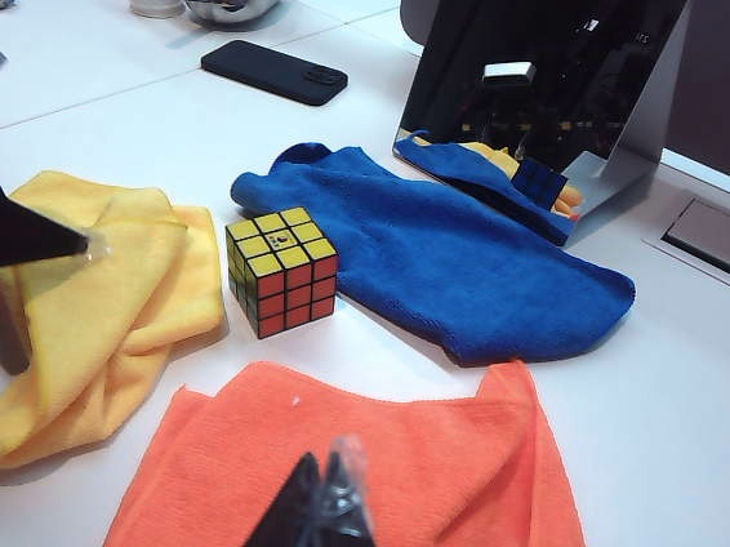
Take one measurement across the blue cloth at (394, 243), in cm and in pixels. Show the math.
Real span ≈ 28.4 cm
Opposite edges: (263, 176), (592, 345)
Span in pixels = √((592 - 263)² + (345 - 176)²) = 370 px
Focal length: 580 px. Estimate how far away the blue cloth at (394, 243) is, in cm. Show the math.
Depth = focal length × real span / span in pixels = 580 × 28.4 / 370 = 44.5 cm
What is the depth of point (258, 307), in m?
0.372
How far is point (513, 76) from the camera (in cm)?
50.8
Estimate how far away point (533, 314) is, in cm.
41.6
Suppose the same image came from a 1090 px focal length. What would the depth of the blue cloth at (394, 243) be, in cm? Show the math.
Depth = focal length × real span / span in pixels = 1090 × 28.4 / 370 = 83.7 cm
